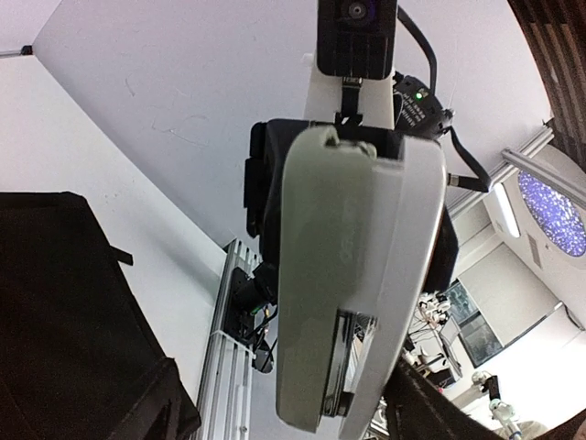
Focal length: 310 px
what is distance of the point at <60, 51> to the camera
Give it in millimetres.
541 mm or so.
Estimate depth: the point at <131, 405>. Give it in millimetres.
Looks like 60 mm.
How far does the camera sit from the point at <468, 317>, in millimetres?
Approximately 4912 mm.
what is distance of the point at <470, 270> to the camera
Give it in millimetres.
It's about 5330 mm away.
